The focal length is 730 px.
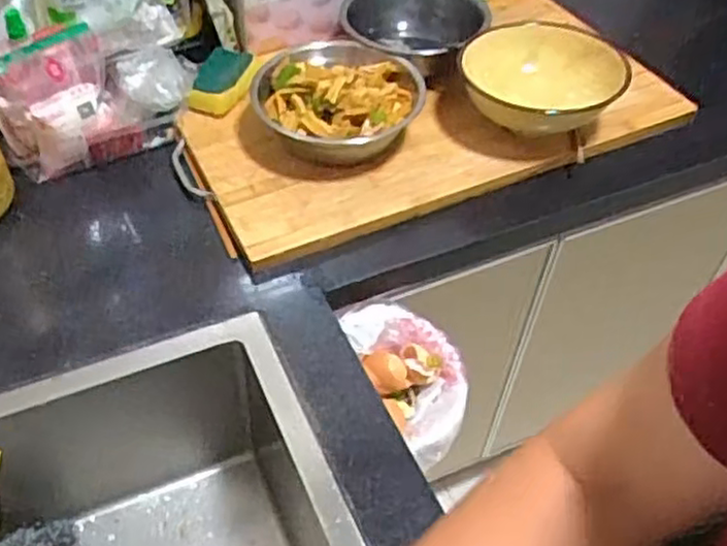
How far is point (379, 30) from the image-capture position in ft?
3.036

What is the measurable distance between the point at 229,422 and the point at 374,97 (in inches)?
14.76

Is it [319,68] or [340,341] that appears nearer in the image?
[340,341]

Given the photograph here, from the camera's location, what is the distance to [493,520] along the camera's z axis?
1.220ft

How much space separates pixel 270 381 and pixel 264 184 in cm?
24.2

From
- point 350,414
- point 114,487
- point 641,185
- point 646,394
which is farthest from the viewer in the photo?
point 641,185

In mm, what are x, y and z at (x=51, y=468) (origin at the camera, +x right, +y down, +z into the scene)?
(-324, 202, 719)

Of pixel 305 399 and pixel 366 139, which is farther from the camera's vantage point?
pixel 366 139

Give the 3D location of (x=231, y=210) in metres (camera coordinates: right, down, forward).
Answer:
(-0.139, -0.065, 0.751)

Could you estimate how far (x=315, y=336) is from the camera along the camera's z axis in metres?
0.676

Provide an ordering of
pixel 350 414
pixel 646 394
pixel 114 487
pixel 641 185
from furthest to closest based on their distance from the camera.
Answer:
pixel 641 185
pixel 114 487
pixel 350 414
pixel 646 394

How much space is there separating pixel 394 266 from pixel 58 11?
0.435 metres

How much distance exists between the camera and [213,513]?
0.754 metres

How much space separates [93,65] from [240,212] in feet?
0.735

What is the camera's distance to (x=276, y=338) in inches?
26.31

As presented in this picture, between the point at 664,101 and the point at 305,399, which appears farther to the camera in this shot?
the point at 664,101

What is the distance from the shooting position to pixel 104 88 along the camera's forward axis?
0.781m

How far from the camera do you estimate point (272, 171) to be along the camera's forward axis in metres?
0.782

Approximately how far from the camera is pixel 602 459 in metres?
0.358

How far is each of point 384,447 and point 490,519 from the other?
23.7 centimetres

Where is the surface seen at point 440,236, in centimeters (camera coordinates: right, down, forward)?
(7.8, -3.7, 76.3)

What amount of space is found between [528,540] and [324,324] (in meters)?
0.355

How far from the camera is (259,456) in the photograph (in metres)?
0.788
